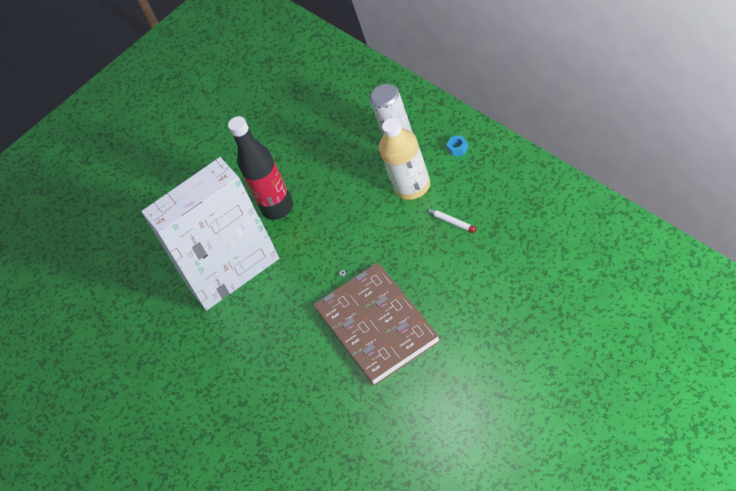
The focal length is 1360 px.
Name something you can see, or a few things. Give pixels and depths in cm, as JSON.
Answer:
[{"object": "marker", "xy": [453, 221], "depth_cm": 232.3}, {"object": "bottle", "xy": [261, 173], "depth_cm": 233.6}]

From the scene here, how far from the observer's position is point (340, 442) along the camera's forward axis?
2.135 m

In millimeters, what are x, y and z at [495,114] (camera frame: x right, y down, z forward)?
(289, -295, 3076)

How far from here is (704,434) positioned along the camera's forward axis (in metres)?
1.993

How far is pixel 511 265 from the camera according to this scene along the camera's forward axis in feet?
7.394

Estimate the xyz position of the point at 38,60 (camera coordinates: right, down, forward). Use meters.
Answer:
(-1.010, -0.566, 4.176)

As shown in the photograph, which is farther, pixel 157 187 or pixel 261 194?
pixel 157 187

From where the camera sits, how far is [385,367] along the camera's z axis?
7.138 ft

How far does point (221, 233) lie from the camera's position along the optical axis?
7.414ft

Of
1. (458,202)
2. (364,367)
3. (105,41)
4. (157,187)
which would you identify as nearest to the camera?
(364,367)

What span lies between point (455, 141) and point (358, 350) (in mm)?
451

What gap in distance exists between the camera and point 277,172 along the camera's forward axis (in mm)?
2376

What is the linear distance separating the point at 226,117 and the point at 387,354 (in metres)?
0.674

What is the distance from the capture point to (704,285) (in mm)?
2140

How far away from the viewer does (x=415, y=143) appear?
90.93 inches

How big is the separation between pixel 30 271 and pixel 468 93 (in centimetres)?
111.4

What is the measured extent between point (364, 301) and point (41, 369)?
0.585 meters

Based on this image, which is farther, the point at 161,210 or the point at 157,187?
the point at 157,187
